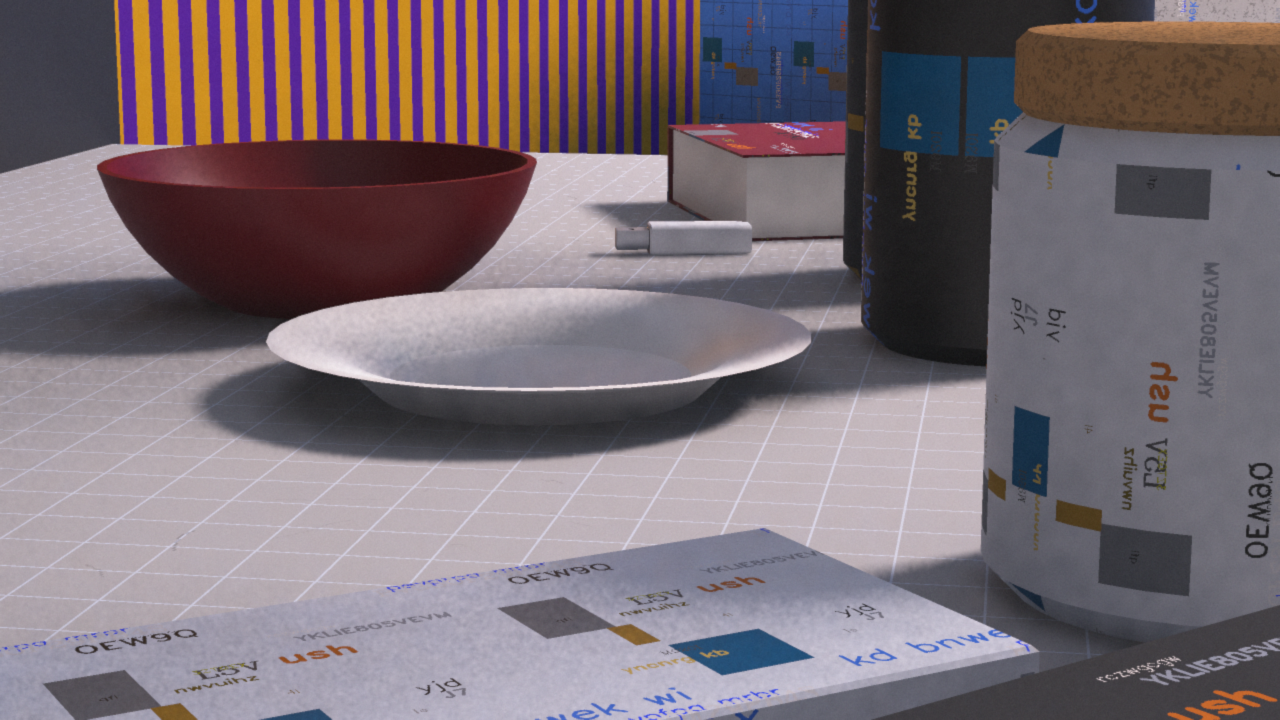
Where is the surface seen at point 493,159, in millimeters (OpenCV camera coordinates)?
(-49, -67, 754)

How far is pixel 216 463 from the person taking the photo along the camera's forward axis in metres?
0.517

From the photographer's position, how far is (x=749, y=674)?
0.303 meters

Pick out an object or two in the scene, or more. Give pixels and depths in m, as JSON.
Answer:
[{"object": "bowl", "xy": [317, 228], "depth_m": 0.656}, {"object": "plug", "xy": [687, 238], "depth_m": 0.819}]

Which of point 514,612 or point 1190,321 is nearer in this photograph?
point 514,612

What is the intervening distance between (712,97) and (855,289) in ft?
12.554

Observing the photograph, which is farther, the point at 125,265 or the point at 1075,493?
the point at 125,265

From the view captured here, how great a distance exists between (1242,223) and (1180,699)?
131mm

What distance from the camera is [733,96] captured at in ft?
14.806

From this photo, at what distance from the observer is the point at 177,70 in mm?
3425

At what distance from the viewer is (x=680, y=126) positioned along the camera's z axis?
95.7 centimetres

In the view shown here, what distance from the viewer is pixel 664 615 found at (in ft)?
1.075

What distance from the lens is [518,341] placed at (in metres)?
0.635

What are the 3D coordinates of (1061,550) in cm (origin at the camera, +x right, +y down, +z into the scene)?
(7.4, 3.3, 39.4)

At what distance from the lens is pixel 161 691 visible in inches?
11.65

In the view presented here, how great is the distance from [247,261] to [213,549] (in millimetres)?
230

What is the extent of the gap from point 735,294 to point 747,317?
4.62 inches

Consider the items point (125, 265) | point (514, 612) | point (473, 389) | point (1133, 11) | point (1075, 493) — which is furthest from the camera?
point (125, 265)
